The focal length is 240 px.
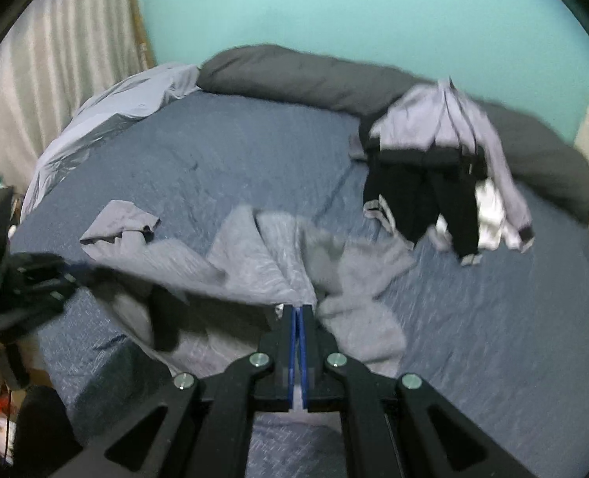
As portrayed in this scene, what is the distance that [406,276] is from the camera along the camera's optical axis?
357mm

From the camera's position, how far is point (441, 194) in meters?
0.388

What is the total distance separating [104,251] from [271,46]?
3.562 feet

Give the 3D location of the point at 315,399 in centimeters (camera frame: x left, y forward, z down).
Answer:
(-0.6, 6.2, 4.9)

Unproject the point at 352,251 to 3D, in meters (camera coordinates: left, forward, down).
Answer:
(-0.092, 0.378, 0.020)

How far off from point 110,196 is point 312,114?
2.232 ft

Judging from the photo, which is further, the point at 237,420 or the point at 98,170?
the point at 98,170

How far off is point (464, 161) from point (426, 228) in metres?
0.155

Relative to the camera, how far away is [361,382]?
6.3 cm

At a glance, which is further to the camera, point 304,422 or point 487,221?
point 487,221

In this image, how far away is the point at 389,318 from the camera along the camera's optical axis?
284 mm

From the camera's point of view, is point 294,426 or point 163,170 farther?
point 163,170

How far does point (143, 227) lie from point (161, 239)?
48 millimetres

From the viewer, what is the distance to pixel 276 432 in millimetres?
221

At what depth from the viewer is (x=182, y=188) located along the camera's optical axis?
511 millimetres

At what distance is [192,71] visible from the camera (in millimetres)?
1044

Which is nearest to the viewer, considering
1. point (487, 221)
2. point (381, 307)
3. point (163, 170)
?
point (381, 307)

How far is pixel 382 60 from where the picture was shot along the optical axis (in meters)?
0.797

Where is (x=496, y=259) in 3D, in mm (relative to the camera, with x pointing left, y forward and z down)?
(-416, 367, 36)

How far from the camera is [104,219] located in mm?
424

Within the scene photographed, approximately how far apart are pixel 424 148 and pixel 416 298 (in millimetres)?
277

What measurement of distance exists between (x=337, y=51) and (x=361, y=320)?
1143 millimetres

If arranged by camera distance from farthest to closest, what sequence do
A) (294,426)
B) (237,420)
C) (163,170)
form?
(163,170) → (294,426) → (237,420)
